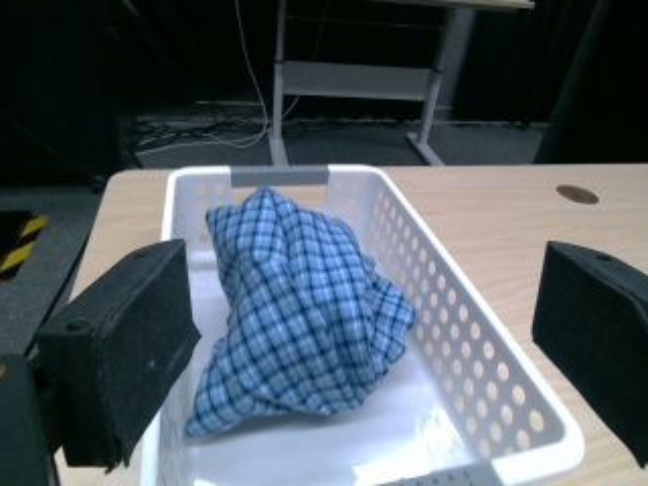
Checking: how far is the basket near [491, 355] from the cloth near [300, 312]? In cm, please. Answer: 10.4 centimeters
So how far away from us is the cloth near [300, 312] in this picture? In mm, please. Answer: 213 millimeters
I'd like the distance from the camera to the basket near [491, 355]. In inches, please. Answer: 9.1 inches
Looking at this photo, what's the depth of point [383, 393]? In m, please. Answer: 0.274 meters
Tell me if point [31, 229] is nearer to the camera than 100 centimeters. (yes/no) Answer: no
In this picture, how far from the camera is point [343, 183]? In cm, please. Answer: 37.1 centimeters
